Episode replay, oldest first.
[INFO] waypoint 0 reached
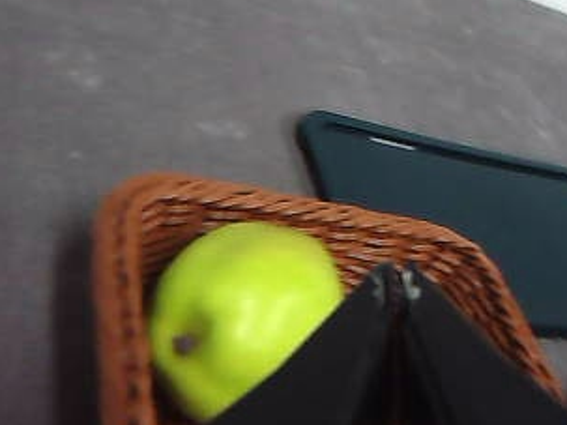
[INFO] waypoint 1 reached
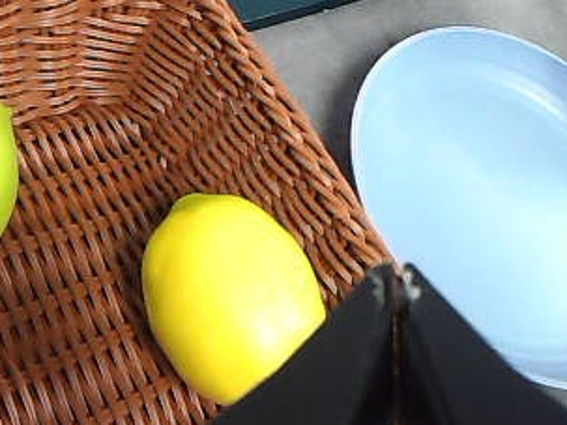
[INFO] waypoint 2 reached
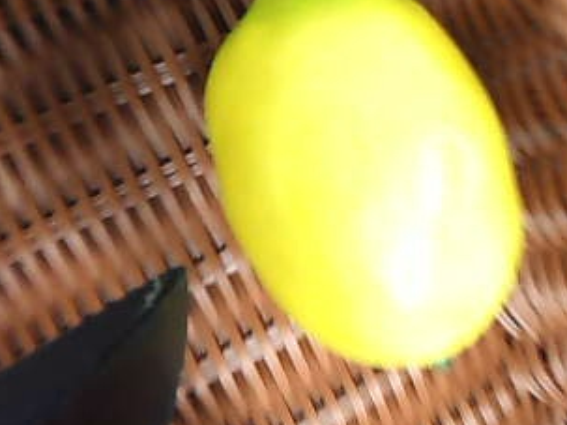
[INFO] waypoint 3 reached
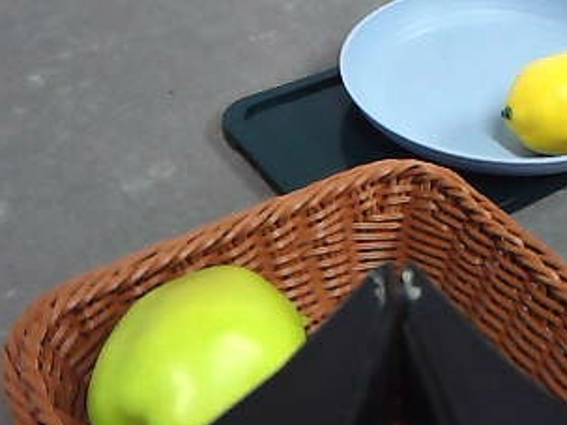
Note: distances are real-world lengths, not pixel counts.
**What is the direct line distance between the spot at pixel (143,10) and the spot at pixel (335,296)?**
Approx. 33.4 cm.

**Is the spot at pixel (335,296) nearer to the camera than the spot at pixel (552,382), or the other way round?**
The spot at pixel (552,382).

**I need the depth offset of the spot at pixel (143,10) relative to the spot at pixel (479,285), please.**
Approx. 27.6 cm.

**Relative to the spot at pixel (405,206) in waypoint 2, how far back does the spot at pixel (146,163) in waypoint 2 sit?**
Approx. 4.9 cm.

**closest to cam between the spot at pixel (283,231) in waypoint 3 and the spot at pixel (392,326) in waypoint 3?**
The spot at pixel (392,326) in waypoint 3.

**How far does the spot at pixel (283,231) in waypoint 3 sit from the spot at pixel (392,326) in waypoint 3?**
Approx. 25.4 cm.

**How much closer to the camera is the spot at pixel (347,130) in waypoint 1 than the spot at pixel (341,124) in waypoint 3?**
8.9 cm.

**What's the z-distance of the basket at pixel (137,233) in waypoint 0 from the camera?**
Approx. 32.2 cm.

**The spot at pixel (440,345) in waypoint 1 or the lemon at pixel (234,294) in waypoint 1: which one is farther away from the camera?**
The lemon at pixel (234,294) in waypoint 1.

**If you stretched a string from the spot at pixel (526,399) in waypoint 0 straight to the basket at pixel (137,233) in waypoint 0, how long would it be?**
Approx. 24.6 cm.

